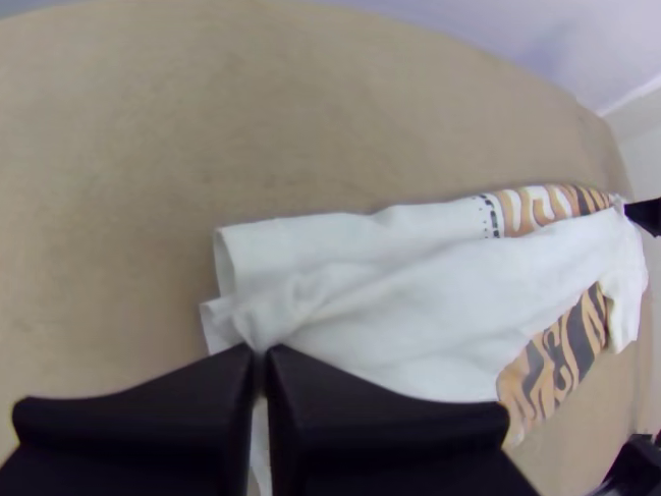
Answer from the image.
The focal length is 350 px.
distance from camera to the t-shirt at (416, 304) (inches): 6.4
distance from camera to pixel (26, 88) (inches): 4.5
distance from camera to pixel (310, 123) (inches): 7.3
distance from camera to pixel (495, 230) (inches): 8.4
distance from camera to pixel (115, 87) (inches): 5.5
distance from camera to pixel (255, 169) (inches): 6.4
